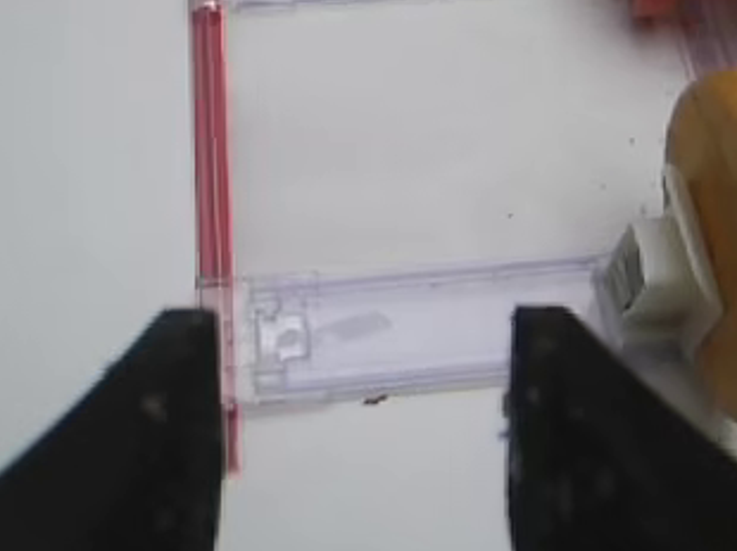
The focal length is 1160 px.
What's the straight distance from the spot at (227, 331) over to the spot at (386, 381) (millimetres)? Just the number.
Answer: 50
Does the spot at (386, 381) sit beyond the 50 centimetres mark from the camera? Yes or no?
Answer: No.
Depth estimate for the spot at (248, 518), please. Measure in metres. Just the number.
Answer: 0.331
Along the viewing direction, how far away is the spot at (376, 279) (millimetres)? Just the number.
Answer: 357
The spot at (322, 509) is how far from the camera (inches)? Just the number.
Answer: 13.1
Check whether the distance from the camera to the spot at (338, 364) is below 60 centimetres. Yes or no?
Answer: Yes.
